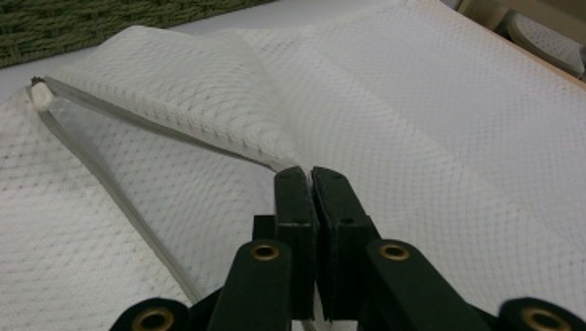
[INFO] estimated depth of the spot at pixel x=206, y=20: 32 cm.
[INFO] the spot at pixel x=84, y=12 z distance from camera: 25 cm.
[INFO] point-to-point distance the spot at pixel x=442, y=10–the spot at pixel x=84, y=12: 35 cm.
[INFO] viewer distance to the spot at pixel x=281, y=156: 15 cm.
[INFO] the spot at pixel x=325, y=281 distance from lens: 8 cm.
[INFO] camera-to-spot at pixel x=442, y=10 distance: 39 cm.
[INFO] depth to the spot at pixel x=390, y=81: 31 cm.
